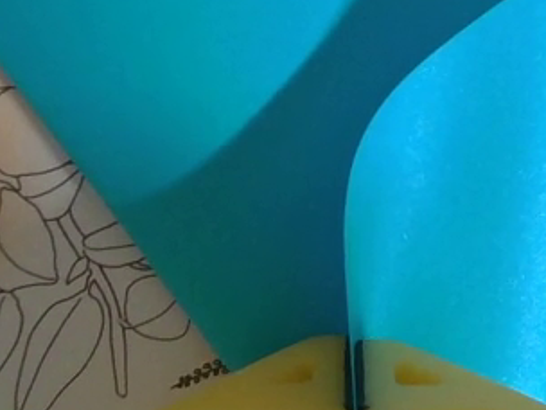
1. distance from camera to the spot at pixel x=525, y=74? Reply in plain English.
10.0cm or so.
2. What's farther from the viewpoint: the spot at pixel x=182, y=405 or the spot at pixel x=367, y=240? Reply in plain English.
It would be the spot at pixel x=367, y=240.
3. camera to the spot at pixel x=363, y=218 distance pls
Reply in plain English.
Estimated at 10.0cm.
